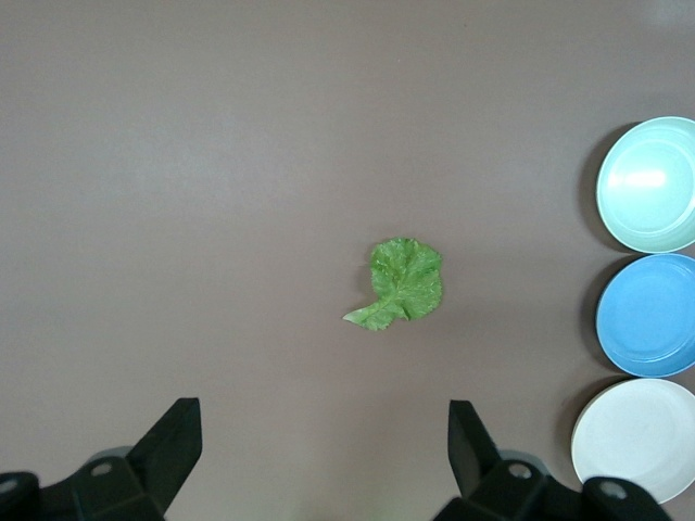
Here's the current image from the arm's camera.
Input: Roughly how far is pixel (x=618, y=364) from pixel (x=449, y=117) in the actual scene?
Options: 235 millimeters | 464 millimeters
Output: 464 millimeters
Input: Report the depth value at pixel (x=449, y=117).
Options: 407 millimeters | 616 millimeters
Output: 616 millimeters
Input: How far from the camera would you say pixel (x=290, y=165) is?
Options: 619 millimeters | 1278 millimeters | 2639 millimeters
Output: 619 millimeters
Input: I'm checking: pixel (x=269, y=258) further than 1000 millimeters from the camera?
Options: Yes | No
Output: No
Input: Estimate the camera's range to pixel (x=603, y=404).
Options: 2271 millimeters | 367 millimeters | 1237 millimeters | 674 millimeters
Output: 674 millimeters
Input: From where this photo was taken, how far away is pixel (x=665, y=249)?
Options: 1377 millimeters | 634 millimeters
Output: 634 millimeters
